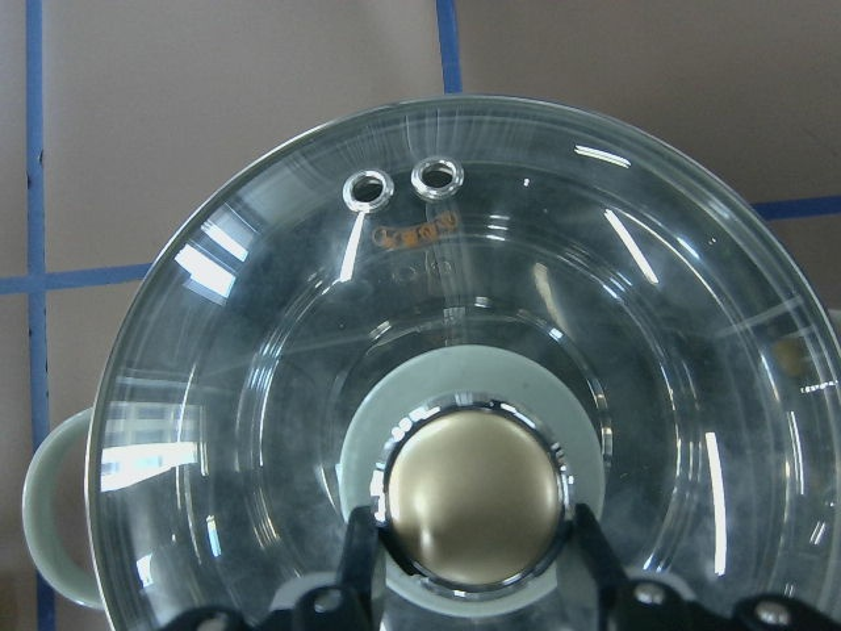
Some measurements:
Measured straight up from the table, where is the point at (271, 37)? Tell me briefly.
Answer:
It's 0.0 centimetres up.
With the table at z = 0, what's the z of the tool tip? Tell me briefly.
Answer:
The tips are 16.3 centimetres up.
